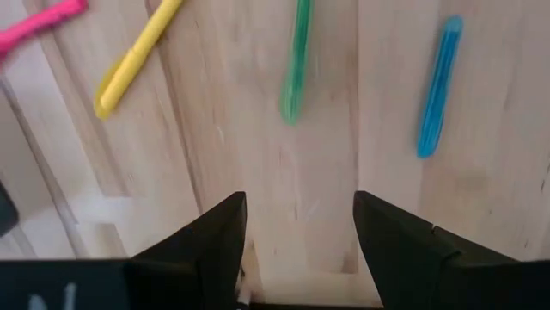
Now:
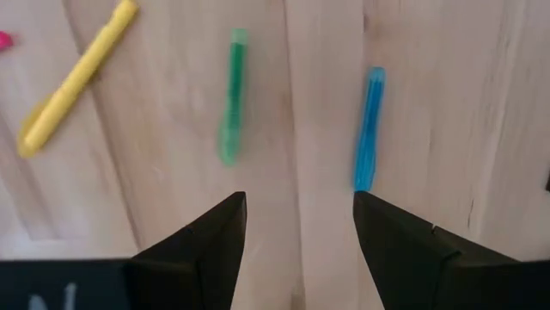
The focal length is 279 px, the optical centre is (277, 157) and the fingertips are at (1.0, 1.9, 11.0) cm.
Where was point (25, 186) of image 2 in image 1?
[99, 146]
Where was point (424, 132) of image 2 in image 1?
[501, 87]
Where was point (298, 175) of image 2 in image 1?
[360, 134]
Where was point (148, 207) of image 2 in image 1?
[209, 168]
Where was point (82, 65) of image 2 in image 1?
[151, 25]
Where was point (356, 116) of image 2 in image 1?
[426, 70]
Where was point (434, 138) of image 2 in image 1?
[512, 93]
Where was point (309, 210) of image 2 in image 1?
[369, 170]
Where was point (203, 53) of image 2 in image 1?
[269, 9]
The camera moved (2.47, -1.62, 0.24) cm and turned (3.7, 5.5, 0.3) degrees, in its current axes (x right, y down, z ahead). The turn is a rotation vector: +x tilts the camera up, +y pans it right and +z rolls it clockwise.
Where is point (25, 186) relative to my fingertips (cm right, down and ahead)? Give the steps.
Match in image 1: (99, 146)
Lens distortion: small
Corrected for the turn = (99, 146) rotated by (-3.7, -5.5, -0.3) degrees = (59, 165)
Shift in x = 59 − 25 = 34 px
Pixels from centre = 59 − 277 = -218 px
Depth = (focal length × move right − pixels from centre × move ahead) ÷ shift = (279 × 2.47 − (-218) × 0.24) ÷ 34 = (689.13 − (-52.32)) ÷ 34 = 741.45 ÷ 34 = 21.8 cm
Right of the camera ≈ -20.0 cm
Down from the camera ≈ 2.3 cm
From the fingertips = (right, down, depth) − fingertips = (-20.0, 2.3, 21.8) − (1.0, 1.9, 11.0) = (-21.0, 0.4, 10.8) cm
Between the fingers? no
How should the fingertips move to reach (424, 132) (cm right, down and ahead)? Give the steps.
Match in image 1: (501, 87)
Lens distortion: small
Corrected for the turn = (501, 87) rotated by (-3.7, -5.5, -0.3) degrees = (457, 109)
Shift in x = 457 − 424 = 33 px
Pixels from centre = 457 − 277 = 180 px
Depth = (focal length × move right − pixels from centre × move ahead) ÷ shift = (279 × 2.47 − 180 × 0.24) ÷ 33 = (689.13 − 43.2) ÷ 33 = 645.93 ÷ 33 = 19.6 cm
Right of the camera ≈ 10.5 cm
Down from the camera ≈ -1.8 cm
From the fingertips = (right, down, depth) − fingertips = (10.5, -1.8, 19.6) − (1.0, 1.9, 11.0) = (9.5, -3.7, 8.6) cm
Between the fingers? no
